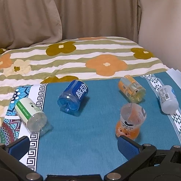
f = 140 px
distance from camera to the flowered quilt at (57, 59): 100.6 centimeters
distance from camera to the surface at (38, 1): 103.9 centimeters
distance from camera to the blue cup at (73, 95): 36.1 centimeters
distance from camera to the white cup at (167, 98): 36.2 centimeters
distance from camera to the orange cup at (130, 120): 26.9 centimeters
